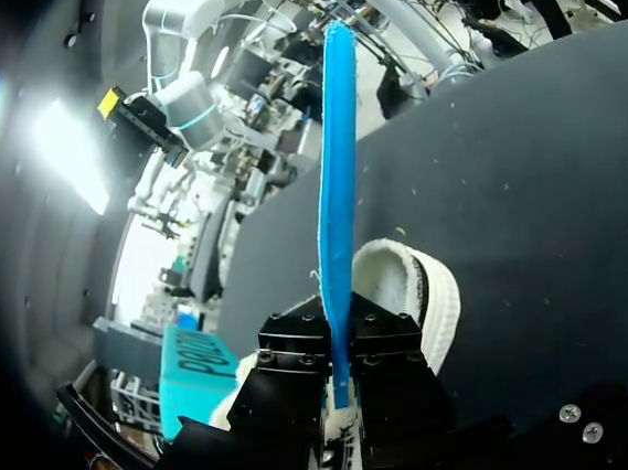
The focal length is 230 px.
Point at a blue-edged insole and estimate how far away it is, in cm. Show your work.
Position in the image: (334, 184)
Edges: (319, 214), (354, 215)
Span in pixels = √((354 − 319)² + (215 − 214)²) = 35 px
Actual span ≈ 1.2 cm
Distance from the camera = focal length × actual span ÷ span in pixels = 230 × 1.2 ÷ 35 = 7.9 cm
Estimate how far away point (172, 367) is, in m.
0.21
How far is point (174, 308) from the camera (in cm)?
370.9
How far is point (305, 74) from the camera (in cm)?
192.3
